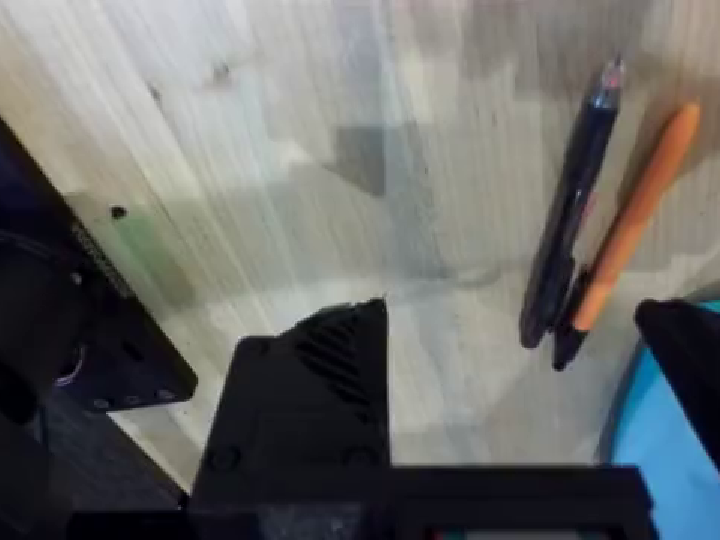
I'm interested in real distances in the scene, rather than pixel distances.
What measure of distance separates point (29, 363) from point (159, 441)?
0.539ft

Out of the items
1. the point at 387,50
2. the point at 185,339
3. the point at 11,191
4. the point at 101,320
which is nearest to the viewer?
the point at 387,50

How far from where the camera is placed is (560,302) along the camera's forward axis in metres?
0.25

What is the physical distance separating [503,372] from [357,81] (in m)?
0.18

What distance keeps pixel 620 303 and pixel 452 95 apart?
13.6cm

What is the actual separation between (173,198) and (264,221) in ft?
0.12

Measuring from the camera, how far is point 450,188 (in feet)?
0.73

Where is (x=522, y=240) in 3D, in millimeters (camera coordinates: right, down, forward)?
(72, -13, 236)

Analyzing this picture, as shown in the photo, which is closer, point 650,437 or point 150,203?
point 150,203

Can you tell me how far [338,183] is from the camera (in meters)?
0.22

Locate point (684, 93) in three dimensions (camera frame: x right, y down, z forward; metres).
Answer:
(0.116, -0.063, 0.190)

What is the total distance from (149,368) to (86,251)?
0.07 metres

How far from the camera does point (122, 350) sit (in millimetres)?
282

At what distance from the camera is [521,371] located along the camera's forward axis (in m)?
0.29

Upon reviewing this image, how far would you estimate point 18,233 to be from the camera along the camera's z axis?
0.759ft

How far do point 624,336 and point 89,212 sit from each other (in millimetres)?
259

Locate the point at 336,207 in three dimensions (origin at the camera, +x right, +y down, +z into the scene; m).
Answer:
(-0.009, -0.026, 0.231)

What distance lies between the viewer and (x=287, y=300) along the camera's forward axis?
0.879 feet

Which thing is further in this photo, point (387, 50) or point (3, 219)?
point (3, 219)

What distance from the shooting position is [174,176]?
22.6cm

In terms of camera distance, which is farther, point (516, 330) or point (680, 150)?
point (516, 330)

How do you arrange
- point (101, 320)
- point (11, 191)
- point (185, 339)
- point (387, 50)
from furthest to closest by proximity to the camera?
point (185, 339) > point (101, 320) > point (11, 191) > point (387, 50)

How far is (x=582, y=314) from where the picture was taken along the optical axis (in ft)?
0.83
